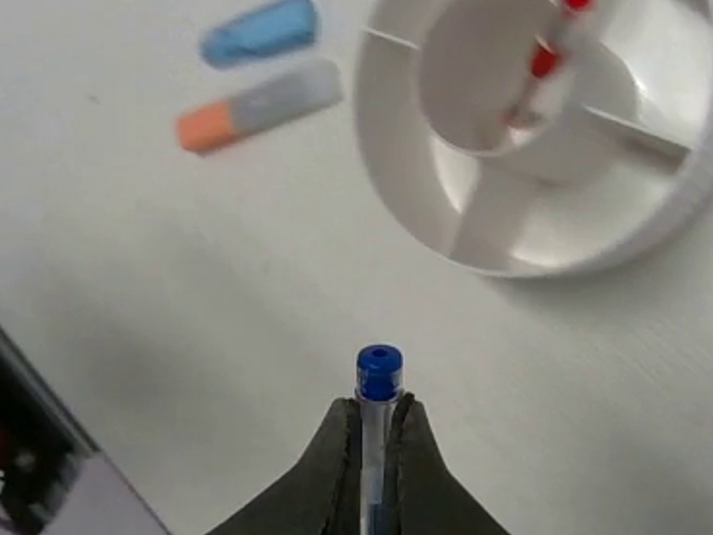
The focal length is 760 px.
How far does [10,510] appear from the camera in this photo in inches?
24.58

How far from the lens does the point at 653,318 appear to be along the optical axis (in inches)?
13.82

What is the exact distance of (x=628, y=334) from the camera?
357 mm

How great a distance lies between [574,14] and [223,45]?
1.020 feet

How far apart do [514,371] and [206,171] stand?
0.246m

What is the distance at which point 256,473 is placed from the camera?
488 mm

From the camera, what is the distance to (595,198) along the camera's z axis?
35.2 cm

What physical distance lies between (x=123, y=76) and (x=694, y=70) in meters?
0.383

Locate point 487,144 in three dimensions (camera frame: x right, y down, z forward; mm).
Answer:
(54, -50, 316)

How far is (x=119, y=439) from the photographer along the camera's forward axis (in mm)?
561

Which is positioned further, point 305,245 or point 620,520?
point 305,245

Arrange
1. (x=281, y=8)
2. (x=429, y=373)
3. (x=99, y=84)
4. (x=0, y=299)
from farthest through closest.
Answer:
(x=0, y=299), (x=99, y=84), (x=281, y=8), (x=429, y=373)

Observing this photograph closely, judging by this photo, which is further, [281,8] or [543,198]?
[281,8]

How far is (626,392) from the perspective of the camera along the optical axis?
358 mm

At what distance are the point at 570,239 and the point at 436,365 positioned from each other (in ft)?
0.343

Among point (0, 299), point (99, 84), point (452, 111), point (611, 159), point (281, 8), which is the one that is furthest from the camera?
point (0, 299)

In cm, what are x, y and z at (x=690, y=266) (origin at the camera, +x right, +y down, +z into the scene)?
(15.5, -0.1, 34.2)

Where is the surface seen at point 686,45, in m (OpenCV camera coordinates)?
(0.151, -0.102, 0.345)

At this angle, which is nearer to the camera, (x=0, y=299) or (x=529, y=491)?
(x=529, y=491)

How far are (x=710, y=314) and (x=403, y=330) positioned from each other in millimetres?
164

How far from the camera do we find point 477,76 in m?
0.306

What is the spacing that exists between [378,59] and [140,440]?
13.54 inches

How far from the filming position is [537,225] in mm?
360
